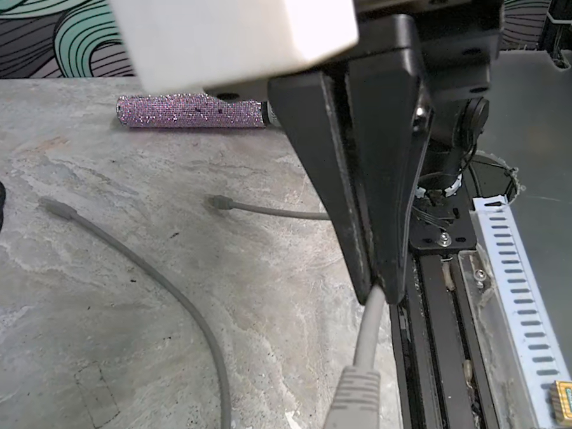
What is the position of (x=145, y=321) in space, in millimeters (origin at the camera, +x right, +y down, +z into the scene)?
(-121, 92, 415)

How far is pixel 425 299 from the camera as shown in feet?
1.27

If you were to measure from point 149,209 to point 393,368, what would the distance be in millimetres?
315

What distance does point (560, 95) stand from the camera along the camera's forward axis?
0.56m

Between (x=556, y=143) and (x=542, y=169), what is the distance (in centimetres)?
5.7

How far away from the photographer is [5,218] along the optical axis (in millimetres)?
529

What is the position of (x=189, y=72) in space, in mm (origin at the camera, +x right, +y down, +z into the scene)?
(-14, -20, 71)

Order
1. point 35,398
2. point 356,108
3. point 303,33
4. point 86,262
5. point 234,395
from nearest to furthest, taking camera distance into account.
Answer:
point 303,33 < point 356,108 < point 234,395 < point 35,398 < point 86,262

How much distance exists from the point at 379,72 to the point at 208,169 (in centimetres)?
43.6

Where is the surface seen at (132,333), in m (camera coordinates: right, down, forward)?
(-0.130, 0.100, 0.409)

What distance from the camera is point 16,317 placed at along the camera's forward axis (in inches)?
17.28

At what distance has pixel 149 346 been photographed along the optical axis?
398 millimetres

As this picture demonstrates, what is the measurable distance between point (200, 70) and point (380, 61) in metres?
0.07

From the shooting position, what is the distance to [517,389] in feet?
1.03

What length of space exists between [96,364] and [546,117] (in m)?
0.59

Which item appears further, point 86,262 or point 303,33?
point 86,262

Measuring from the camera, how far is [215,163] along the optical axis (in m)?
0.55

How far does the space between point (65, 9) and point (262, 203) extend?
0.46 m

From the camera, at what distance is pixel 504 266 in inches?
15.44

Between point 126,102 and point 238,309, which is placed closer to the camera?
point 238,309

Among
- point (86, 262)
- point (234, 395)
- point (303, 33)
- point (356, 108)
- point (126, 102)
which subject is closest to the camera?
point (303, 33)

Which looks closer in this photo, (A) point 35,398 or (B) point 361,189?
(B) point 361,189

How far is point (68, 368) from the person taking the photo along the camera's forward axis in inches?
15.60
